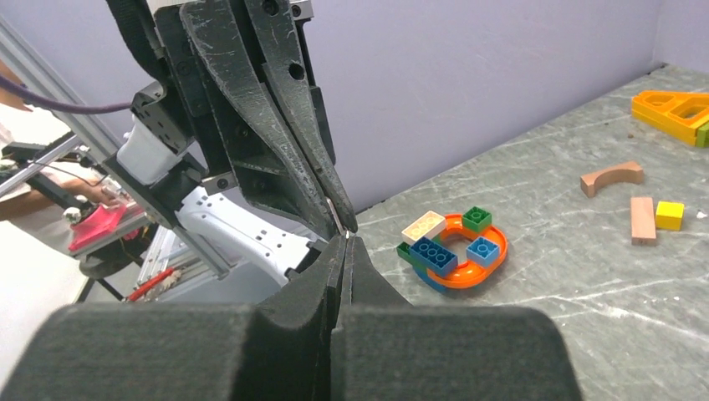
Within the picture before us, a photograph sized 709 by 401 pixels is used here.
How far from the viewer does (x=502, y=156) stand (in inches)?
27.64

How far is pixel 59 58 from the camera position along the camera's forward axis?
0.550m

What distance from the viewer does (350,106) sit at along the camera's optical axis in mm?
676

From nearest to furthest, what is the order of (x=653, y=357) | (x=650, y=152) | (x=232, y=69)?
(x=232, y=69) → (x=653, y=357) → (x=650, y=152)

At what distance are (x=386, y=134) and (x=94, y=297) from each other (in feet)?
9.543

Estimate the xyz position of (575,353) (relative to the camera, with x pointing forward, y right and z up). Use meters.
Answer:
(0.396, 0.236, -0.171)

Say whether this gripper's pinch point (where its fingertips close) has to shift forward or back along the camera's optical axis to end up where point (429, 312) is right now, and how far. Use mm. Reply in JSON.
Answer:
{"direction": "back", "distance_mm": 116}

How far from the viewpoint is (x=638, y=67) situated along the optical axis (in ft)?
2.458

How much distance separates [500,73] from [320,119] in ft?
1.987

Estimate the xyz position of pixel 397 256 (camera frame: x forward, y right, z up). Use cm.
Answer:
(61.8, 6.2, -9.7)

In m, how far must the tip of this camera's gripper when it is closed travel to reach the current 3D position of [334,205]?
0.017

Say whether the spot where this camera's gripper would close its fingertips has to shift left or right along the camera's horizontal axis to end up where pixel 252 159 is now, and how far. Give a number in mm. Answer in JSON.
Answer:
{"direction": "left", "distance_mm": 51}

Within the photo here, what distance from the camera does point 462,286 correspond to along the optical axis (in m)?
0.490

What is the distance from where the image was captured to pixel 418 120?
715 millimetres

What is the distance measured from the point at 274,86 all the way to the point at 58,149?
2.487 ft

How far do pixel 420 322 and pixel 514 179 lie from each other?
668 millimetres

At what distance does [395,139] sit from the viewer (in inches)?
28.64

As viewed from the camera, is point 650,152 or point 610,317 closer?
point 610,317

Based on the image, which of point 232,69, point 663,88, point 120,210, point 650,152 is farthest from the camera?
point 120,210

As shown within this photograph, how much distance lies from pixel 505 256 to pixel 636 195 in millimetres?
205

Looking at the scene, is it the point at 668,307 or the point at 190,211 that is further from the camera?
the point at 190,211

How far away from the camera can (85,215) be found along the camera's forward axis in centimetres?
115.8

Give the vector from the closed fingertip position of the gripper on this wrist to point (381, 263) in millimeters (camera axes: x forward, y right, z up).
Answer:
(470, 41, -92)

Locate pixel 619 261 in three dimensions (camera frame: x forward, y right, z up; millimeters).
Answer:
(454, 326, -80)

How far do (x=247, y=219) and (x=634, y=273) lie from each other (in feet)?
1.618

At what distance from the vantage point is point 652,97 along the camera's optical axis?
24.02 inches
